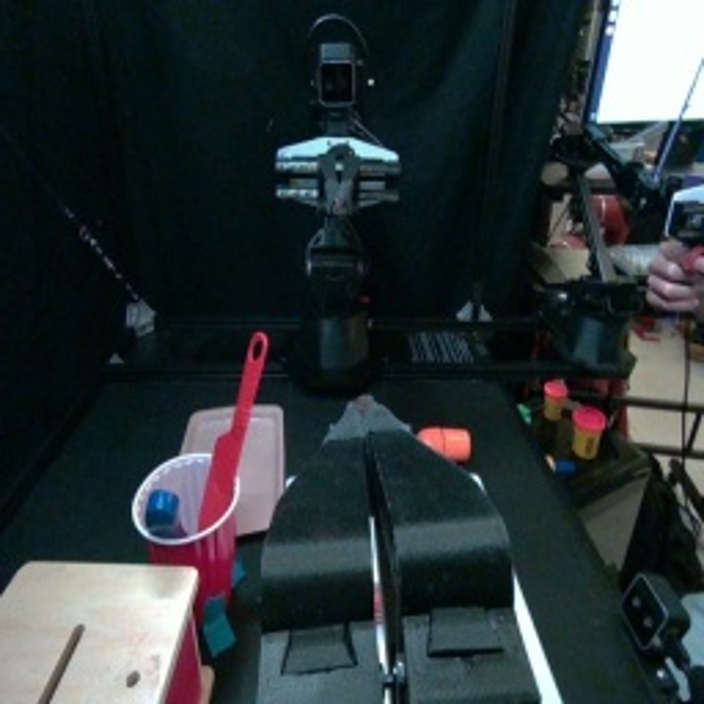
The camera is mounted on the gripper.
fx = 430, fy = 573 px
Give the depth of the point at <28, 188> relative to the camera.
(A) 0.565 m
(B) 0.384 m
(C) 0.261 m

(A) 0.565 m

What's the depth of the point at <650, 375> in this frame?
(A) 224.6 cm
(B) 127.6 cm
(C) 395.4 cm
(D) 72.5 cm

(A) 224.6 cm

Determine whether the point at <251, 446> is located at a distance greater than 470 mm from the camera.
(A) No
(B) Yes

(B) Yes

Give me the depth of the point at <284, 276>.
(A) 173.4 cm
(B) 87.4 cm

(B) 87.4 cm

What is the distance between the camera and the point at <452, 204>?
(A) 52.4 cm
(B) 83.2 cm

(B) 83.2 cm

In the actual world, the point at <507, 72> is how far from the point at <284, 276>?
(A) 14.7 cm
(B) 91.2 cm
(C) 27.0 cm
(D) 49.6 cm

(D) 49.6 cm

